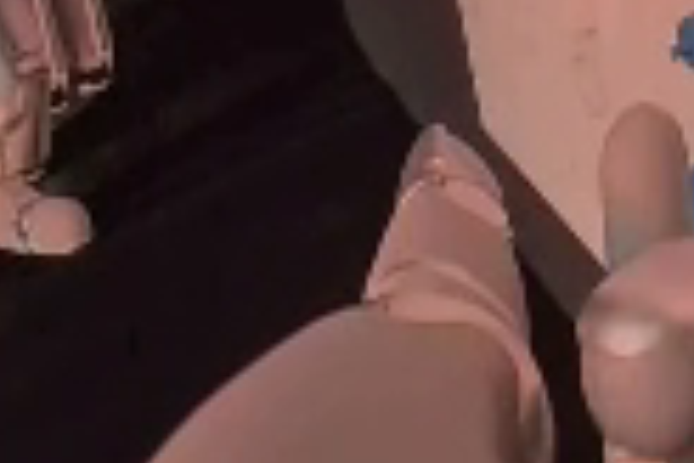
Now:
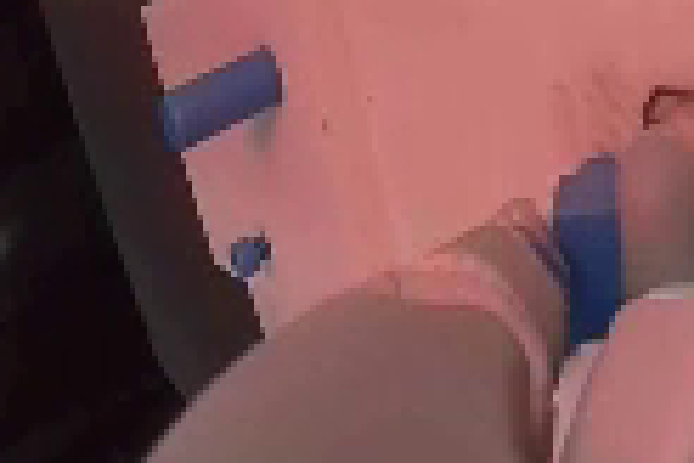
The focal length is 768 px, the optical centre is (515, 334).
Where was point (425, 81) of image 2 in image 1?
out of view
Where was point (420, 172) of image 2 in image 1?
out of view
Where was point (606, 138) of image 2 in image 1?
out of view
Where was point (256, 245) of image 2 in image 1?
out of view
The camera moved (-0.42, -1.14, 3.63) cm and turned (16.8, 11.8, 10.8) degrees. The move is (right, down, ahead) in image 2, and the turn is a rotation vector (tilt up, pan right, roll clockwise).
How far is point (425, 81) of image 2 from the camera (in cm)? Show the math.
In image 1: out of view, so can't triangulate
Depth by eye ≈ 19.6 cm
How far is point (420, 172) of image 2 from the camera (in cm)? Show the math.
In image 1: out of view, so can't triangulate
Depth by eye ≈ 21.4 cm
